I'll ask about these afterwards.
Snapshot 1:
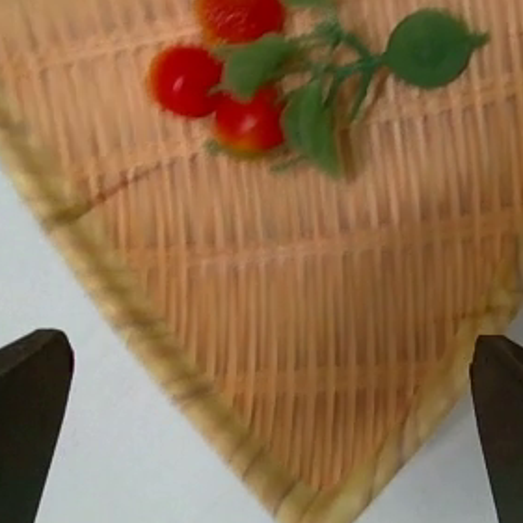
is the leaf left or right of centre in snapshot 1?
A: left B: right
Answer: B
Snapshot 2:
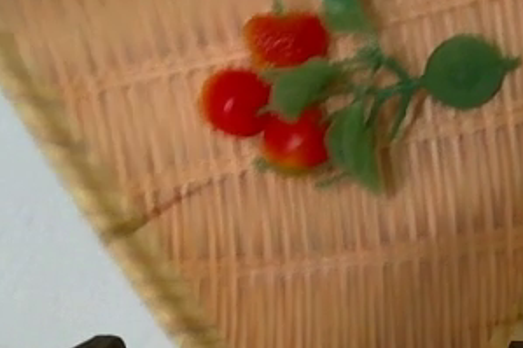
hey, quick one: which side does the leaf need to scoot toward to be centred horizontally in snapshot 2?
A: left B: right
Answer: A
